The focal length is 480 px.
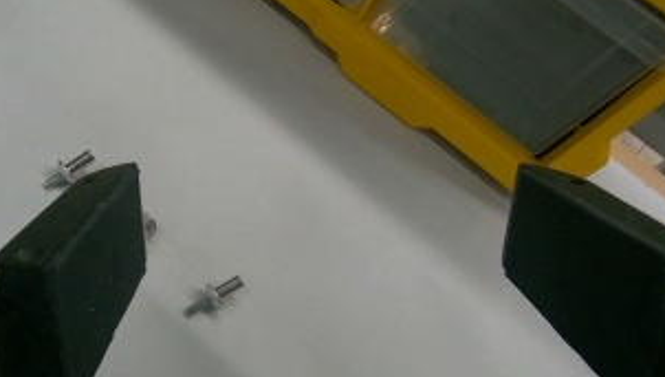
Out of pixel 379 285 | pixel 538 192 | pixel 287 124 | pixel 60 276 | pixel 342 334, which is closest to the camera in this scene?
pixel 60 276

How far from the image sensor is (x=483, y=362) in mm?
196

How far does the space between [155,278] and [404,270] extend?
0.334ft

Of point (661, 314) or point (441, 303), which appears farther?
point (441, 303)

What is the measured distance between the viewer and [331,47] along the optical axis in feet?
0.854

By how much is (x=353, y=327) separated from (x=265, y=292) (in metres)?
0.035

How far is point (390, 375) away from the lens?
6.73 inches

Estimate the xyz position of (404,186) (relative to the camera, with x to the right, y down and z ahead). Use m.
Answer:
(0.034, -0.001, 0.236)

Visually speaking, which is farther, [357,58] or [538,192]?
[357,58]

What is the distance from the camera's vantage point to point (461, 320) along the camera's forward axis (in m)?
0.203

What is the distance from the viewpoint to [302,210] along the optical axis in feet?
0.637

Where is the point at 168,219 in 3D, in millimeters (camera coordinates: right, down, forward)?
(-57, 11, 160)

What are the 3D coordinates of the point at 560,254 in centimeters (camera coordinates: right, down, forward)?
(4.0, 1.2, 9.0)

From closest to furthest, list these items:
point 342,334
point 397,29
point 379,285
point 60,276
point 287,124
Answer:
point 60,276 < point 342,334 < point 379,285 < point 287,124 < point 397,29

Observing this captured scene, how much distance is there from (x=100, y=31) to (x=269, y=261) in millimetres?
124

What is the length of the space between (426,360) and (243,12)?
0.195m

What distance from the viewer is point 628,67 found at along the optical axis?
0.711 ft

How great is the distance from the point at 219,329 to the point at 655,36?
19.9 centimetres

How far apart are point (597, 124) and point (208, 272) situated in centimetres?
18.6

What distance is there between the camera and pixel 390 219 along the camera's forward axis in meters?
0.217

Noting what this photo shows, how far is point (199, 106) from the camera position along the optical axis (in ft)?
0.650

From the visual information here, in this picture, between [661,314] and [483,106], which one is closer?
[661,314]

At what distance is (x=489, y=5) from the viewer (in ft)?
0.742
